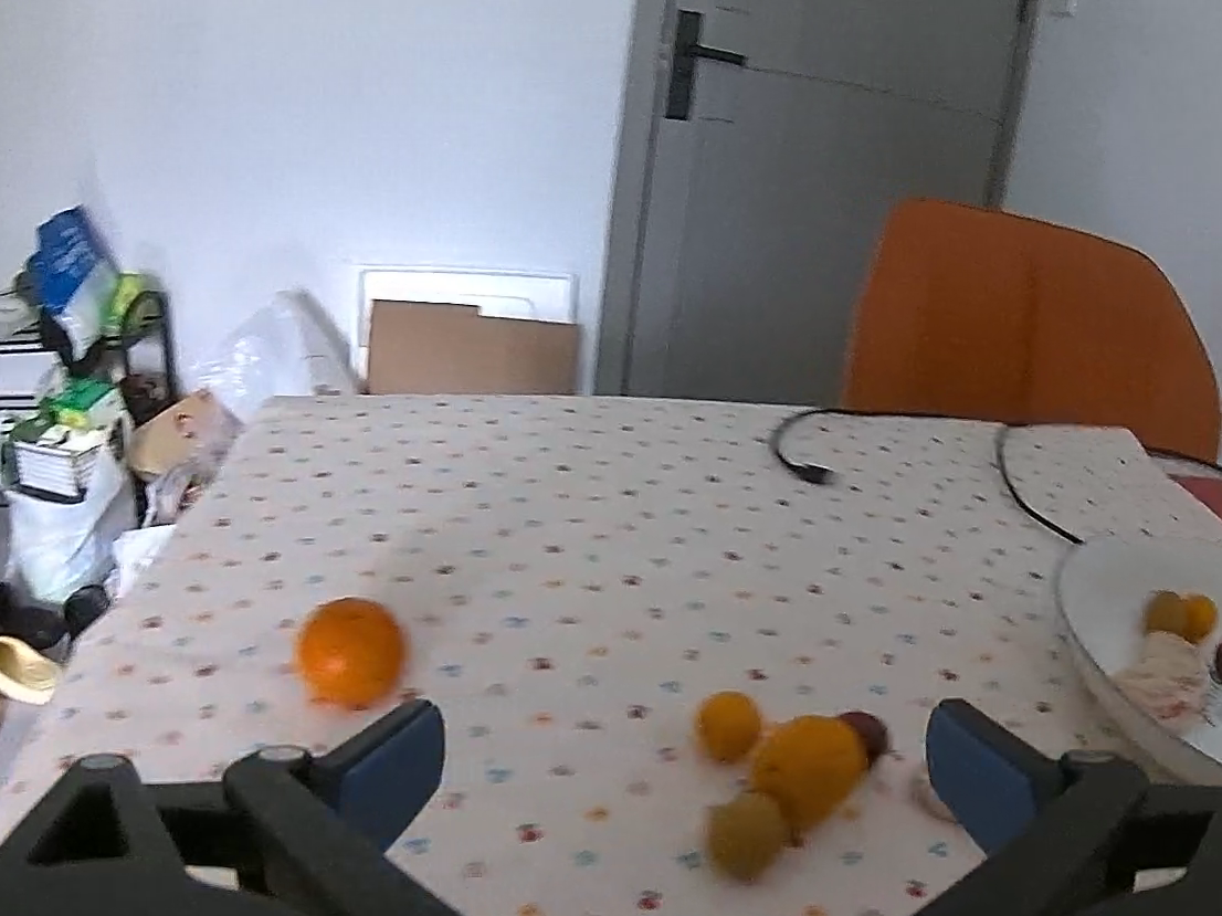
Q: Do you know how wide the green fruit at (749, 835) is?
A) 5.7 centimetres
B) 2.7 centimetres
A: B)
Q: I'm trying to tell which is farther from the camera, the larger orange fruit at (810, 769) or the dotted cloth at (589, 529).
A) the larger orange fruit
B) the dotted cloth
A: B)
